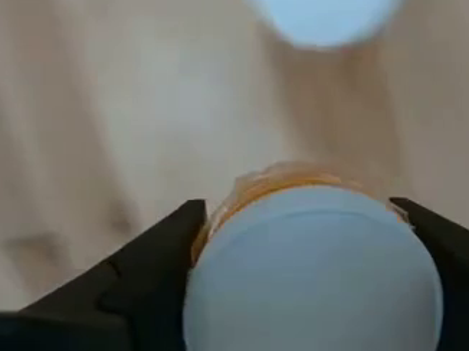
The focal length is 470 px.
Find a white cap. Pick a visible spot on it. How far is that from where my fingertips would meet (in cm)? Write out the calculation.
Where the fingertips would meet: at (295, 224), depth ≈ 11.0 cm
White cap: at (312, 307), depth ≈ 7.2 cm
Ahead = object depth - fingertip depth = 7.2 - 11.0 = -3.8 cm
Right of the fingertips ≈ -0.1 cm
Down from the fingertips ≈ 0.6 cm
Straight-line distance = sqrt(ahead^2 + right^2 + down^2) = sqrt((-3.8)^2 + (-0.1)^2 + 0.6^2) = 3.8 cm
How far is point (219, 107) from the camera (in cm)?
21.4
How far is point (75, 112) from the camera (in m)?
0.225
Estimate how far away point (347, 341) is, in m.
0.073
